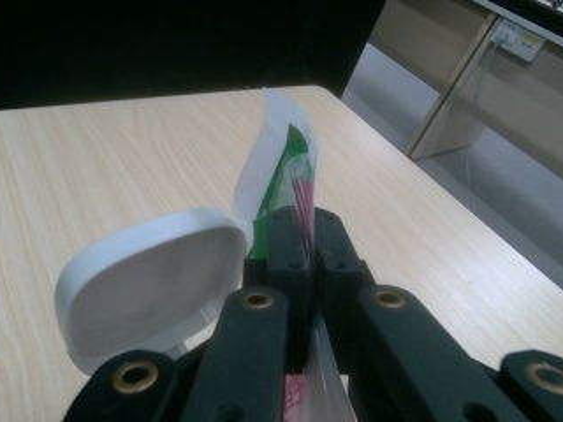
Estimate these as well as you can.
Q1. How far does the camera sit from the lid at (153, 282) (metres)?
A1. ~0.142 m

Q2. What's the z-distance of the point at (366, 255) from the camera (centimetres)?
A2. ~40.7 cm

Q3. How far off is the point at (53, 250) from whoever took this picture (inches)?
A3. ~12.0 in

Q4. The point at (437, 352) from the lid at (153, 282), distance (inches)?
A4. ~4.4 in

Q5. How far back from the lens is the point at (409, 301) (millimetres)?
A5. ~70 mm

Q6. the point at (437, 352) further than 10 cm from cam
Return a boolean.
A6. False

